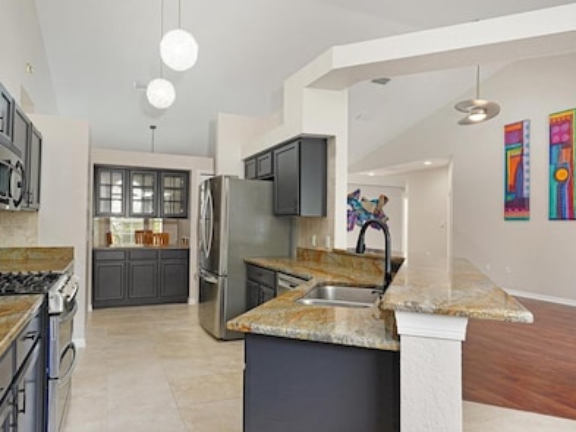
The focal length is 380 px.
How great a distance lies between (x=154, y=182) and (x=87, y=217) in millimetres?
2238

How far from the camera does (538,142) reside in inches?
260

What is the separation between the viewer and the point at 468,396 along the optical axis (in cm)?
289

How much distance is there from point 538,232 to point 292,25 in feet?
16.9

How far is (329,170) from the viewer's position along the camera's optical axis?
3.83 m

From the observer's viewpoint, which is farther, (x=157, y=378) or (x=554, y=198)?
(x=554, y=198)

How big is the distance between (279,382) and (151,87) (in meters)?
3.60

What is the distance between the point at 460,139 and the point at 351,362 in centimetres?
733

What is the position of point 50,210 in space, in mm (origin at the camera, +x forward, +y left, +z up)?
(3766, 2461, 60)

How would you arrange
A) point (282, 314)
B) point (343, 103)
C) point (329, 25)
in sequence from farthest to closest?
1. point (329, 25)
2. point (343, 103)
3. point (282, 314)

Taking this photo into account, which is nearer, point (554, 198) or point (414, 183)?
point (554, 198)

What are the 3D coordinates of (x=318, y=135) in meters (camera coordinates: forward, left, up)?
(3.71, -0.28, 0.77)

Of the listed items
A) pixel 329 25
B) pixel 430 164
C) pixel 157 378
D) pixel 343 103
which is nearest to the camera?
pixel 157 378

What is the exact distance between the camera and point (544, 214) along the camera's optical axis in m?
6.55

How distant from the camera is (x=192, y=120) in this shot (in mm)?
6534

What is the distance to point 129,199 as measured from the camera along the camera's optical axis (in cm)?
599

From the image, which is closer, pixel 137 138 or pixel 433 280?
pixel 433 280

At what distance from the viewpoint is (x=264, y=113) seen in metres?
6.67

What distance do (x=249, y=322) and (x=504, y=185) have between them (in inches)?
274

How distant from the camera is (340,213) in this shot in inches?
147

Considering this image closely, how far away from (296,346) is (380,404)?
36 cm

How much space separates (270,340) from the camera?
1488mm

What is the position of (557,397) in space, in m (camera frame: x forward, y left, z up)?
(2.92, -1.93, -1.32)
